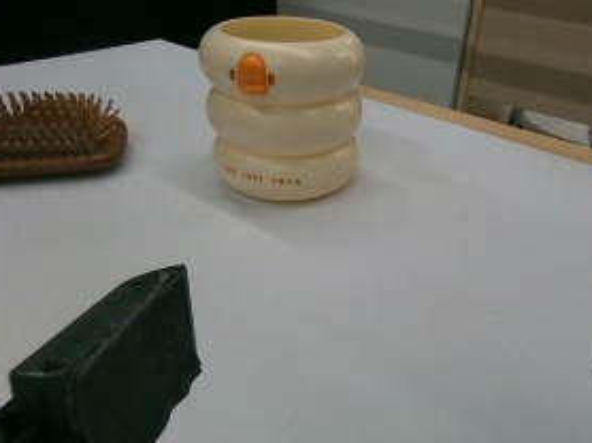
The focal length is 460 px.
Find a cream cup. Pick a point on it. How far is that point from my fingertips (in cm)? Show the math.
Where the fingertips would meet: pixel (392, 282), depth ≈ 11.2 cm
Cream cup: pixel (277, 58), depth ≈ 24.9 cm
Forward = object depth - fingertip depth = 24.9 - 11.2 = 13.7 cm
Right of the fingertips ≈ -5.1 cm
Down from the fingertips ≈ -11.3 cm
Distance = √(forward² + right² + down²) = √(13.7² + (-5.1)² + (-11.3)²) = 18.5 cm
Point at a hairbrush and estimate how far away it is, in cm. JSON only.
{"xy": [13, 133], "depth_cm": 31.8}
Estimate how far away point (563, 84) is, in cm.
132.7
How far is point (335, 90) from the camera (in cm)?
27.3
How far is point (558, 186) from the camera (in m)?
0.352
